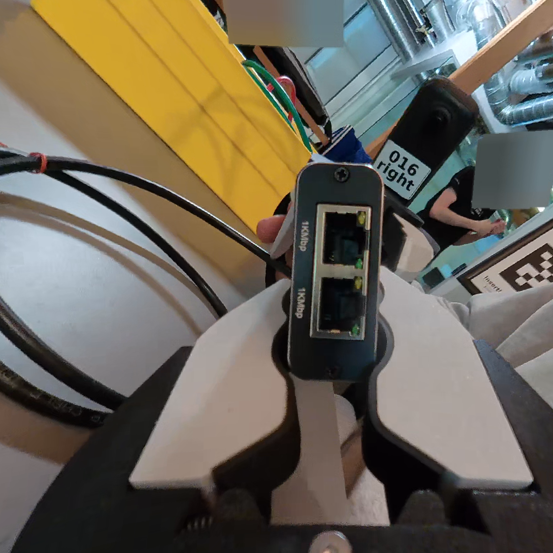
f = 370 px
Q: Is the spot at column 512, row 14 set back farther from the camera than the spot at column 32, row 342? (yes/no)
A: yes
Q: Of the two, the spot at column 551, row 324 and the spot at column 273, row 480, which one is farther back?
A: the spot at column 551, row 324
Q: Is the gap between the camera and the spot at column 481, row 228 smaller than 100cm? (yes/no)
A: no
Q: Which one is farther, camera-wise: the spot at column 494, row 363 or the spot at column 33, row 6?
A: the spot at column 33, row 6
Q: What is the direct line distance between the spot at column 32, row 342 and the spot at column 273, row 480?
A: roughly 9.2cm
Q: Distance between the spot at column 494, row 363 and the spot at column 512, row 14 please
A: roughly 467.3cm
